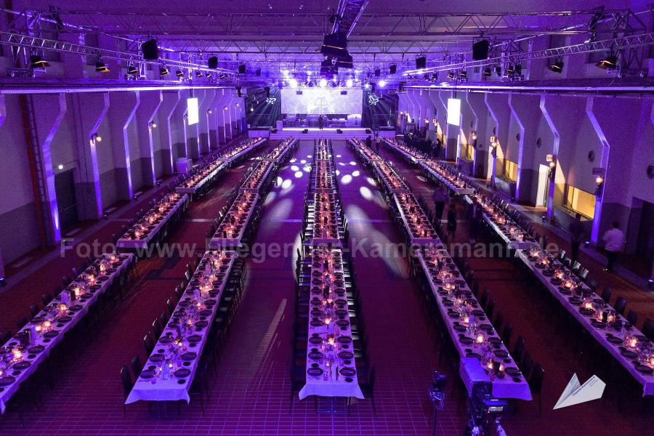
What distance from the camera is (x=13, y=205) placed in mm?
12352

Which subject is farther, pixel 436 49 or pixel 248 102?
pixel 248 102

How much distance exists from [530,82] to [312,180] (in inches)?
360

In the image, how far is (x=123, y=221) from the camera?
627 inches

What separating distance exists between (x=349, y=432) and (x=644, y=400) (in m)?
4.25

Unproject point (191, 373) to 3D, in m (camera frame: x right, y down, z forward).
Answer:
(-1.84, 2.11, 6.64)

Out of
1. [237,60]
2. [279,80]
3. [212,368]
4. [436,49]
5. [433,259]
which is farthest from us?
[279,80]

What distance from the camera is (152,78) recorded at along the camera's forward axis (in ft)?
74.5

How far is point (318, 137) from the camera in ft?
137

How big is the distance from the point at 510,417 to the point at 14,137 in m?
12.7

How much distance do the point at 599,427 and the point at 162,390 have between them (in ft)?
19.1

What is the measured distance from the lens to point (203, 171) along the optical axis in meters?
21.0

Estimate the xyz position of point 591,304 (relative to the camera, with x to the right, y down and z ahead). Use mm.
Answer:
(4569, 1502, 8461)

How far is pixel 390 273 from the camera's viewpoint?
11906 millimetres

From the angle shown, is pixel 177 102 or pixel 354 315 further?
pixel 177 102

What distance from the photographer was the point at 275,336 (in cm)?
901

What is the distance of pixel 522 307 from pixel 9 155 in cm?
1258

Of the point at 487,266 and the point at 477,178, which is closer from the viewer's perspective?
the point at 487,266

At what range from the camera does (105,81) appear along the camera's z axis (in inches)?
537

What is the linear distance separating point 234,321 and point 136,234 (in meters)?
4.45

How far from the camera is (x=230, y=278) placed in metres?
10.4

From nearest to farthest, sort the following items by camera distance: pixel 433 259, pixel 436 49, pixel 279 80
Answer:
pixel 433 259
pixel 436 49
pixel 279 80

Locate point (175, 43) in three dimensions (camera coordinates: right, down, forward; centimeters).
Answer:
(-653, -751, 2109)
